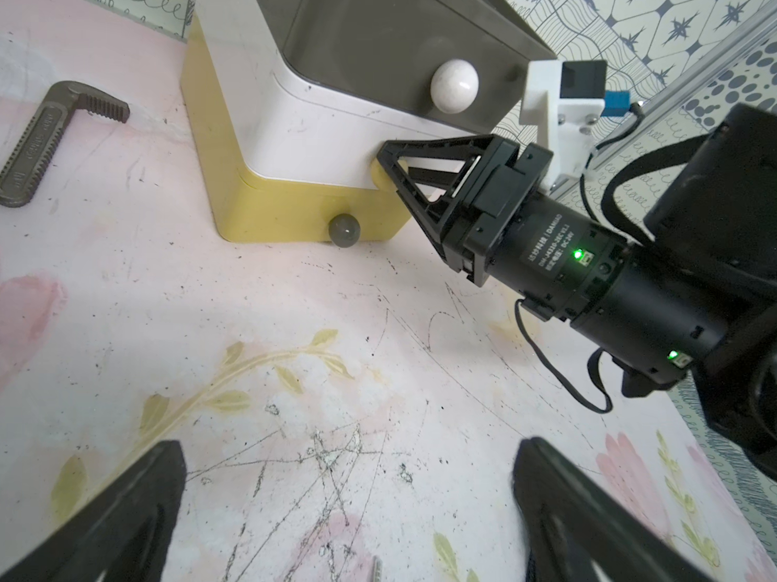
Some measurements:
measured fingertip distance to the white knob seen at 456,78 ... 20.1 cm
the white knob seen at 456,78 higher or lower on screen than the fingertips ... Higher
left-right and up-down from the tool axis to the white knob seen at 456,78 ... 6.4 cm right; 8.4 cm up
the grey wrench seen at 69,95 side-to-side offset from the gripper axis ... 21.8 cm left
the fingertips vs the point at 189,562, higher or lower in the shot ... Higher
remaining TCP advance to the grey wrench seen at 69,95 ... 23.5 cm
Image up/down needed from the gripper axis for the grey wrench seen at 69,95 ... Up
